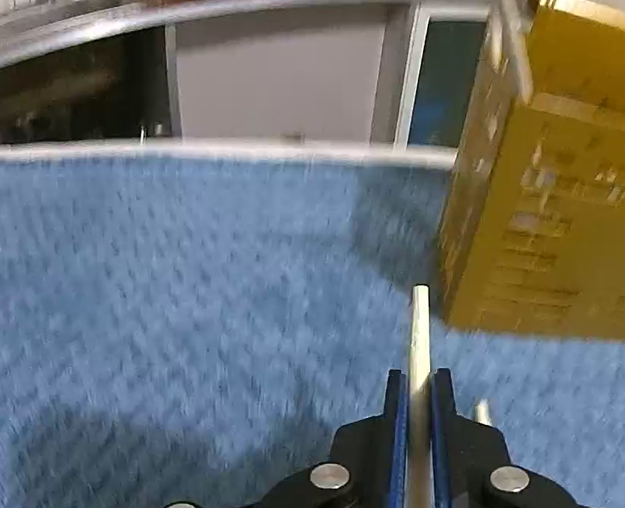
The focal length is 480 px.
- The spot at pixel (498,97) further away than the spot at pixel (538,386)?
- no
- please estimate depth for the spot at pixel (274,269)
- 26.9 centimetres
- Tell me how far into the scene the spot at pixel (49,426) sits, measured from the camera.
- 18.8 centimetres
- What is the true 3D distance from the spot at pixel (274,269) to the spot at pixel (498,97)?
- 15.0 centimetres
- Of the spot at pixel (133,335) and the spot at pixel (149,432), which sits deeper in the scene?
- the spot at pixel (133,335)
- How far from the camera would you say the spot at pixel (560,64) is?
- 20.9 centimetres
